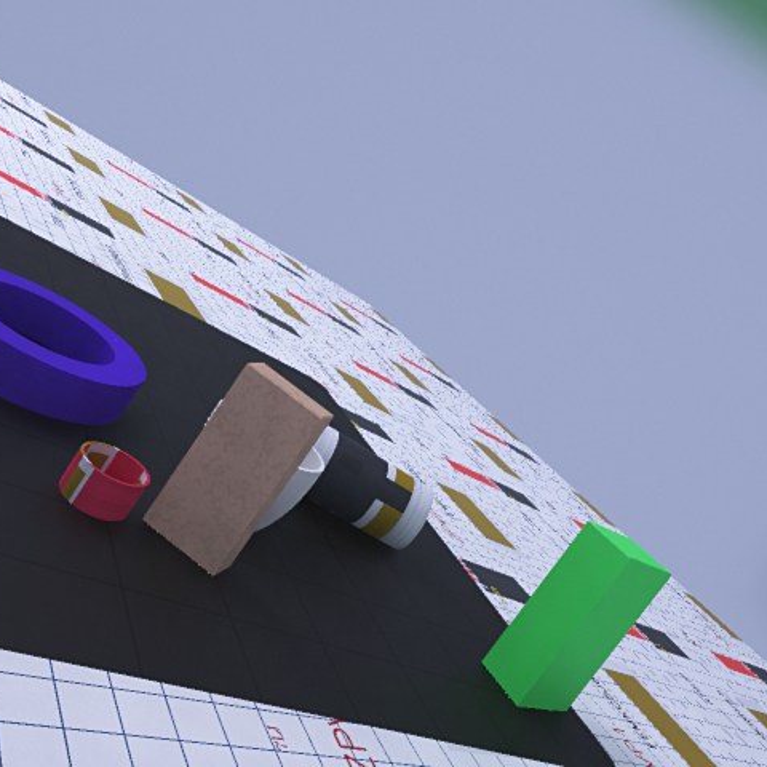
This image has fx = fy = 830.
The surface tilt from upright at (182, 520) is 0°.
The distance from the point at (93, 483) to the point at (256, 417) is 69 millimeters.
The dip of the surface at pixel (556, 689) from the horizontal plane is 90°.
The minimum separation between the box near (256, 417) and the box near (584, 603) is 160 millimeters.
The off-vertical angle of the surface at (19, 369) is 0°.
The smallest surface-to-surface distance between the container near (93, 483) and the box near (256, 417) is 6 millimeters.
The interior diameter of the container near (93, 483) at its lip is 29 millimeters.
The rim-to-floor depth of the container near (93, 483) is 16 millimeters.
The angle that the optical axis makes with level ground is 9°.
